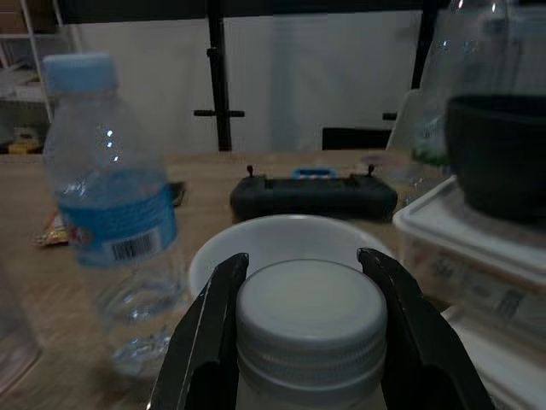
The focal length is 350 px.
Q1. Please compute the straight-line distance between the spot at x=139, y=382 and the white-capped jar @ x=311, y=325. Use cm.
A1. 19.6 centimeters

Q2. What's the depth of the spot at x=79, y=104 in this frame? Use cm.
A2. 15.9 centimeters

Q3. The spot at x=228, y=306 from the spot at x=480, y=330, distance? Use cm.
A3. 21.9 centimeters

Q4. What's the length of the vector from the spot at x=120, y=161 to the spot at x=298, y=221? Use cm.
A4. 15.5 centimeters

Q5. Which object has the greater depth, the white-capped jar @ x=311, y=325 or the spot at x=480, y=330?
A5. the spot at x=480, y=330

Q6. How far away does the spot at x=139, y=382 sit from the point where this was shot? Use cm.
A6. 21.9 centimeters

